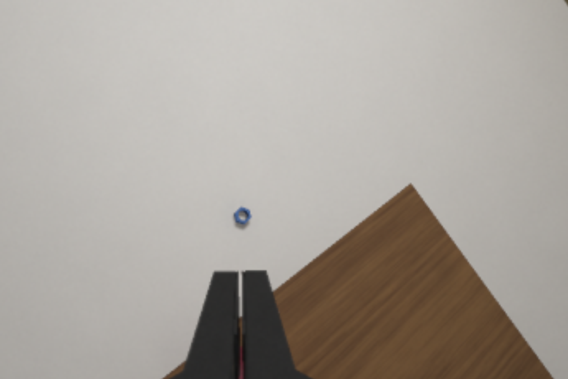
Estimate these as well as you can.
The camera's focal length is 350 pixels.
gap between jaw tips and the nut? ~11.4 centimetres
Forward distance along the gripper's axis, fingertips to the spot at pixel (60, 325)? ~7.0 centimetres
The spot at pixel (60, 325): lateral and vertical shift needed to align the TCP? Left: 9.6 centimetres, down: 5.0 centimetres
Check whether the spot at pixel (399, 356) lies right of the TCP. Reply YES or NO. YES
what's the forward distance to the spot at pixel (399, 356) from the fingertips along the gripper's axis ~10.5 centimetres
